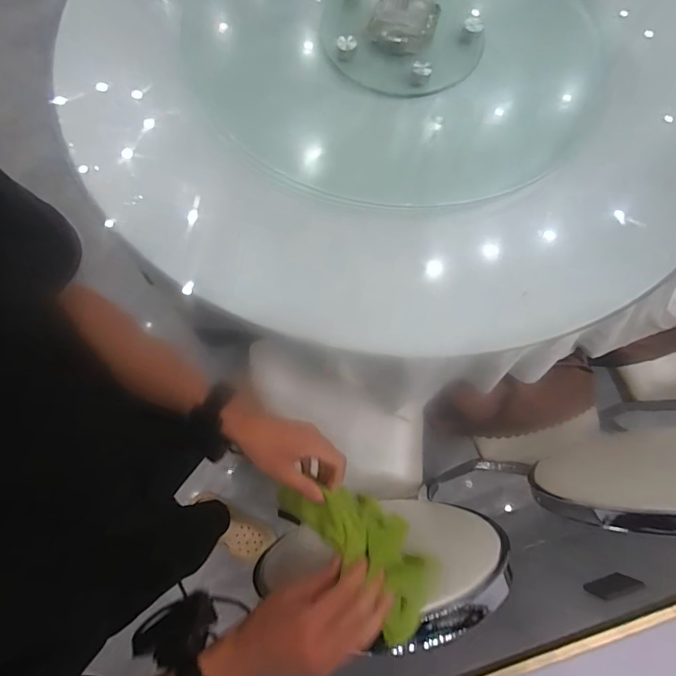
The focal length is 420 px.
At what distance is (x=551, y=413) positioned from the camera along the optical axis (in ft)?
3.277

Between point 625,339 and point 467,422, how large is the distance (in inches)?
16.84

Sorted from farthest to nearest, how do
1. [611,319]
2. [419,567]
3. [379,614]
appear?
[611,319] > [419,567] > [379,614]

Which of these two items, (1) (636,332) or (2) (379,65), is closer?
(2) (379,65)

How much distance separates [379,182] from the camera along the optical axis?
1270 mm

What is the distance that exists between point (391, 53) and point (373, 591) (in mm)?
984

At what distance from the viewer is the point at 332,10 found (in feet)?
3.126

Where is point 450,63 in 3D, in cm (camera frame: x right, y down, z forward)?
(23.6, -57.7, 89.4)

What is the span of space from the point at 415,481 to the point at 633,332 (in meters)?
0.638

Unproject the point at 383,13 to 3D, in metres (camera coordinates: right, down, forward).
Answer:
(0.097, -0.694, 0.906)

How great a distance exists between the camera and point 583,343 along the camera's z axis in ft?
3.195

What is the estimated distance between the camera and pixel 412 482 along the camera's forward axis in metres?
0.980

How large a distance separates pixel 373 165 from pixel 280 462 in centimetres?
99.2

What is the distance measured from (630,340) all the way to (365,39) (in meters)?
0.923

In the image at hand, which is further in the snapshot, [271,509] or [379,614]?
[271,509]

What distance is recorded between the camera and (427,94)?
2.948 feet

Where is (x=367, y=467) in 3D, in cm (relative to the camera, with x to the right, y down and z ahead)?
(7.0, 30.4, 99.2)

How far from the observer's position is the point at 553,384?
3.436ft

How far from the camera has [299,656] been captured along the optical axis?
361mm

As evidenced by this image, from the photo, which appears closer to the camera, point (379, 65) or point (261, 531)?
point (379, 65)

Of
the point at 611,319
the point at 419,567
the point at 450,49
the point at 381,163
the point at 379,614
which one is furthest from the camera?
the point at 381,163

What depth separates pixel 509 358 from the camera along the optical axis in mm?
795

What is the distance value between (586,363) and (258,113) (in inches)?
43.15
